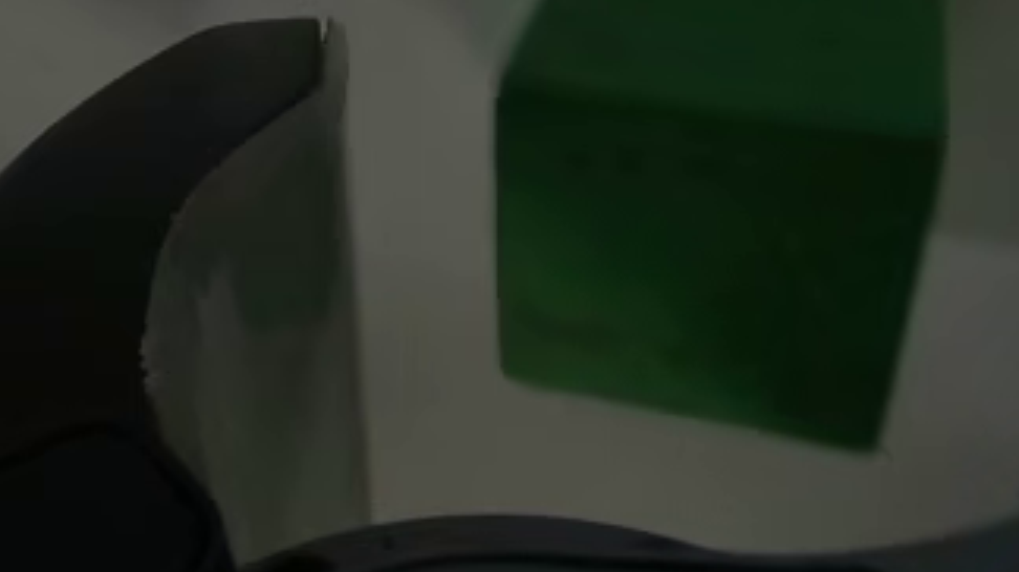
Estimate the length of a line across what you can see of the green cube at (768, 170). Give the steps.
Real span: about 3.7 cm
Edge pixels: (500, 117), (934, 204)
Span in pixels = sqrt((934 - 500)^2 + (204 - 117)^2) = 443 px
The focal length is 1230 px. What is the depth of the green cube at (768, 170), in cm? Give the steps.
Distance from the camera = focal length * real span / span in pixels = 1230 * 3.7 / 443 = 10.3 cm
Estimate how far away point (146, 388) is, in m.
0.076
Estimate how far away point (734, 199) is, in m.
0.105
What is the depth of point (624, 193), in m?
0.109
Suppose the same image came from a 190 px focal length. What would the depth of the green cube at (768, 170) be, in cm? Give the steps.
Distance from the camera = focal length * real span / span in pixels = 190 * 3.7 / 443 = 1.6 cm
